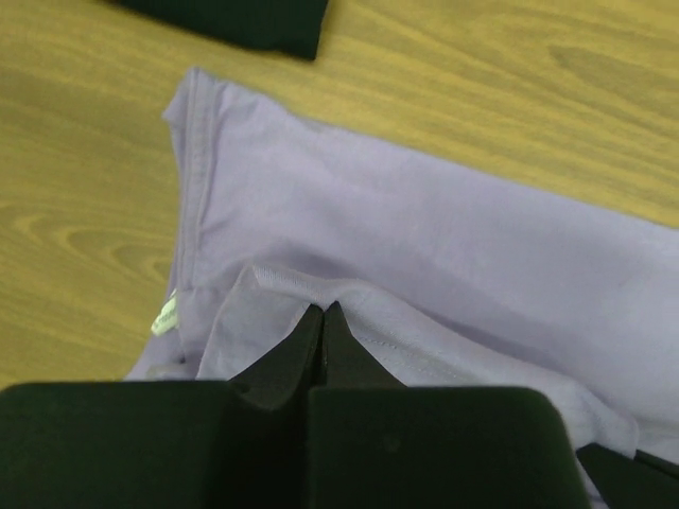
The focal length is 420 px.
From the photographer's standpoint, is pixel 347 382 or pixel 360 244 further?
pixel 360 244

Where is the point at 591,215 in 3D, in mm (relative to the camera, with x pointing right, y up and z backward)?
(131, 24, -217)

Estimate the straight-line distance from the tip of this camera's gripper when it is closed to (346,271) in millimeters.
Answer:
75

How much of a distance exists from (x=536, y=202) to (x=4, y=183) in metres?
0.284

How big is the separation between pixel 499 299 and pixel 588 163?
0.274 ft

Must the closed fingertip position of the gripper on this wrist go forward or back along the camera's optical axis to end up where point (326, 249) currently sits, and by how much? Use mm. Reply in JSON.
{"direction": "forward", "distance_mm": 73}

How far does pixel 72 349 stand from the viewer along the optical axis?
0.233m

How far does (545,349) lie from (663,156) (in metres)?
0.117

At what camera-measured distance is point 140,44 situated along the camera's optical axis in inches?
8.28

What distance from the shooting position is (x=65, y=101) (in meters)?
0.215

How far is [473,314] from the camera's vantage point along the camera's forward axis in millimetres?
225

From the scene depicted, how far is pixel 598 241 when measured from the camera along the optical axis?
219mm

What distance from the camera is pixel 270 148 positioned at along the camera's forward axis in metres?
0.216

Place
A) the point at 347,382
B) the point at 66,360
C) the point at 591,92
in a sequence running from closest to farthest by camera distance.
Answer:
the point at 347,382, the point at 591,92, the point at 66,360

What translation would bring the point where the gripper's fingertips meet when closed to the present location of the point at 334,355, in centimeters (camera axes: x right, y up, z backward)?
(0.4, -0.5, 5.5)

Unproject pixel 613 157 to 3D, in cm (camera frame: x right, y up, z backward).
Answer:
(14.0, 5.3, -21.2)

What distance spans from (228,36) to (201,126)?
0.046 meters

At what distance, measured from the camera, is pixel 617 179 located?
0.701 ft

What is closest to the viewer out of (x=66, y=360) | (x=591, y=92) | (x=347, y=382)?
(x=347, y=382)

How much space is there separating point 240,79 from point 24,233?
5.72 inches

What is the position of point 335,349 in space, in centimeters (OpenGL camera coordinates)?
(-0.2, -2.1, -9.8)

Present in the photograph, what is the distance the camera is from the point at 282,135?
214 millimetres

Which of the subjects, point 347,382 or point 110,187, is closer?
point 347,382

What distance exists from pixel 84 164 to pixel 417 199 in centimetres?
17.8

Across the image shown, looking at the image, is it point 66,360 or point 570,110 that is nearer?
point 570,110

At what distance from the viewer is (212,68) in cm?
21.3

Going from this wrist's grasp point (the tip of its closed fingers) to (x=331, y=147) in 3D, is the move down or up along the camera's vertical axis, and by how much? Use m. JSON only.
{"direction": "up", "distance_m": 0.075}
